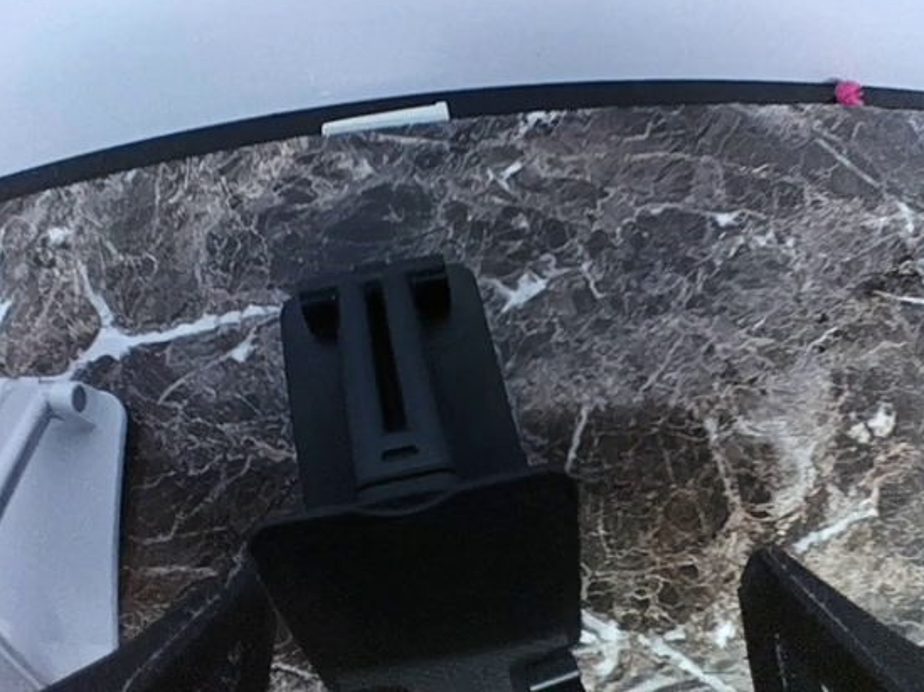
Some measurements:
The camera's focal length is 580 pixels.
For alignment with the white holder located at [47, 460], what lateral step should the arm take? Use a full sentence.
Measured left/right from the fingertips, the white holder sits 15.9cm to the left.
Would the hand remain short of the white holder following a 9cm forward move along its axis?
no
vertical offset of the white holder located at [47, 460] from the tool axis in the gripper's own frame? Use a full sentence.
For the arm to point straight at the white holder located at [47, 460], its up/down shift in gripper coordinates is 3.0cm down.
